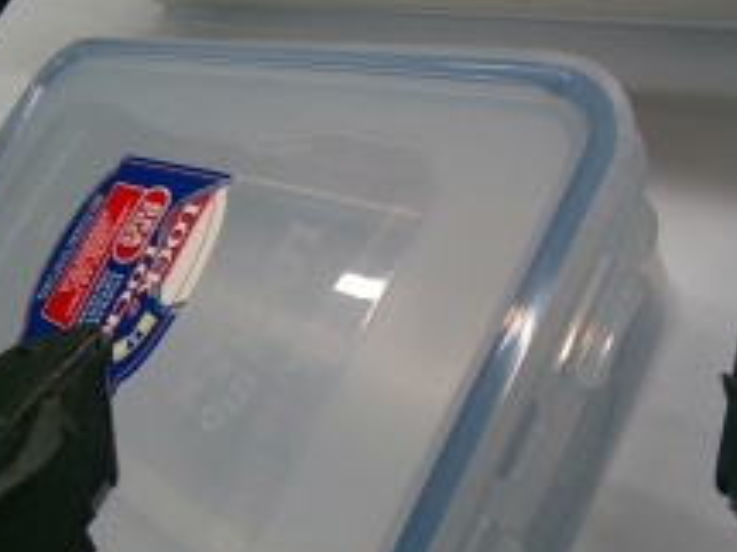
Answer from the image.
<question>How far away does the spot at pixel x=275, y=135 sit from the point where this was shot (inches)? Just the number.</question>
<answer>6.0</answer>
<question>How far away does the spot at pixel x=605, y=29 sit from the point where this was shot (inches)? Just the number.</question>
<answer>8.4</answer>
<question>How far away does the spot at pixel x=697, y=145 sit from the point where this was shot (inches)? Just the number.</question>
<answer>7.2</answer>
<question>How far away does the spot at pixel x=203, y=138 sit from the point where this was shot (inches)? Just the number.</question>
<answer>6.5</answer>
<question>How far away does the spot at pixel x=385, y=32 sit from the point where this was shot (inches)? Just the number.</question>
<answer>10.4</answer>
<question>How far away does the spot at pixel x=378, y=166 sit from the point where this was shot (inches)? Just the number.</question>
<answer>5.3</answer>
